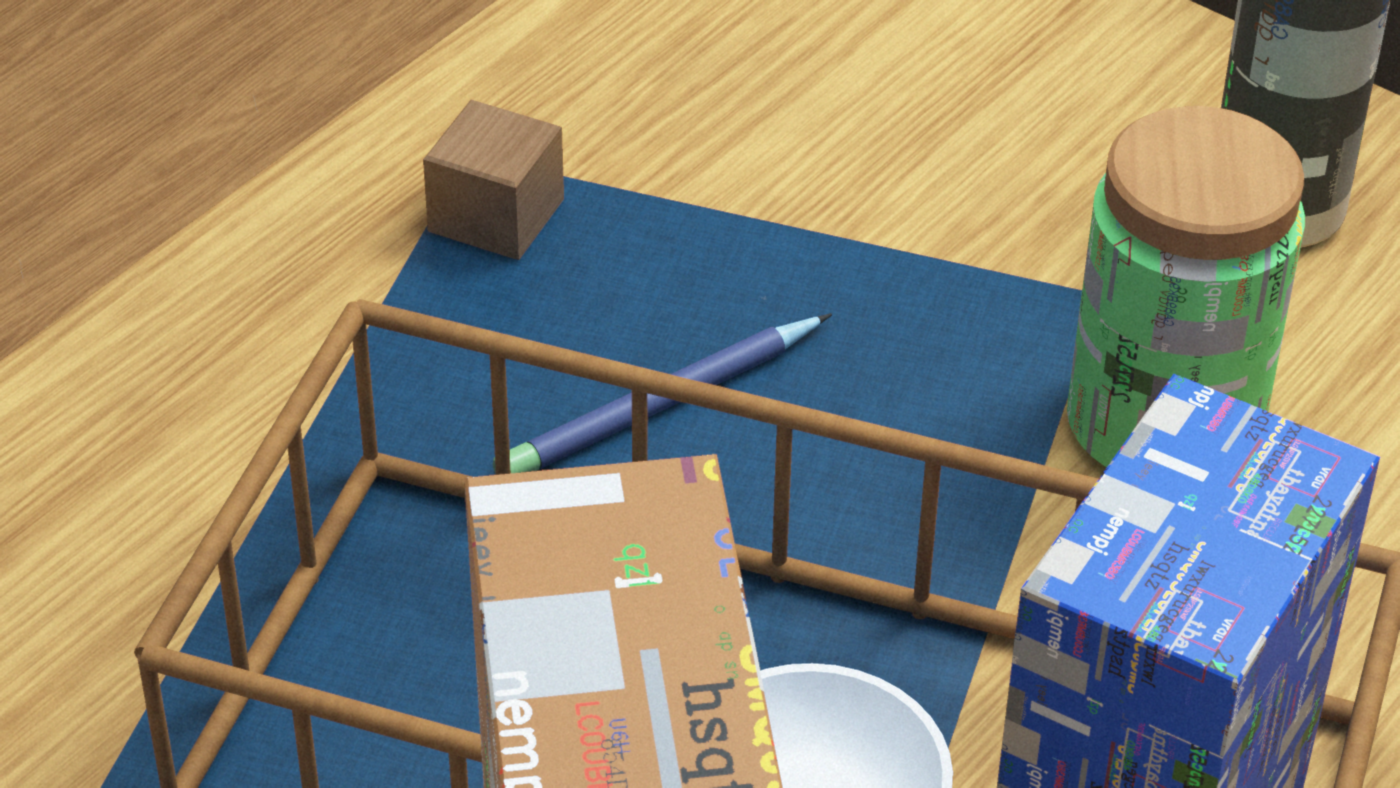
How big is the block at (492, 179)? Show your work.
Physical span ≈ 5.2 cm
Opposite edges: (472, 245), (514, 112)
Apparent span = √((514 - 472)² + (245 - 112)²) = 139 px
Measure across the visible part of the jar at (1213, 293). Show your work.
Physical span ≈ 6.8 cm
Opposite edges: (1084, 277), (1289, 303)
Apparent span = √((1289 - 1084)² + (303 - 277)²) = 207 px
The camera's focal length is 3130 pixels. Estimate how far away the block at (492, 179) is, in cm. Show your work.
Depth = focal length · physical span / apparent span = 3130 · 5.2 / 139 = 117.1 cm
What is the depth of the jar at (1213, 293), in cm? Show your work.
Depth = focal length · physical span / apparent span = 3130 · 6.8 / 207 = 102.8 cm
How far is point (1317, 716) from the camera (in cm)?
95.5
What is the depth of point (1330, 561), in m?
0.872
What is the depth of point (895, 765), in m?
0.991
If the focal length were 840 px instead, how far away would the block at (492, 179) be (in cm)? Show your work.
Depth = focal length · physical span / apparent span = 840 · 5.2 / 139 = 31.4 cm
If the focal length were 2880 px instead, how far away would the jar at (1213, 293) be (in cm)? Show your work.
Depth = focal length · physical span / apparent span = 2880 · 6.8 / 207 = 94.6 cm
